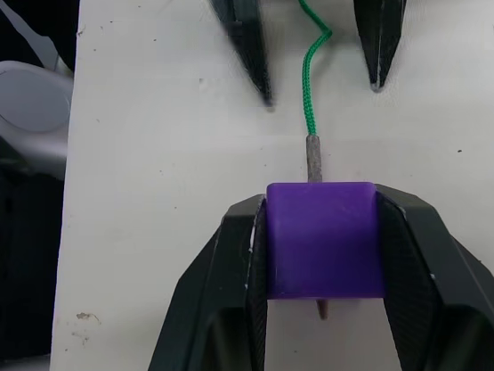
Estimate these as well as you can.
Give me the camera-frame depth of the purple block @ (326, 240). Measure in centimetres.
about 8.2 centimetres

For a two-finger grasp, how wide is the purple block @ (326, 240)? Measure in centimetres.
about 2.6 centimetres

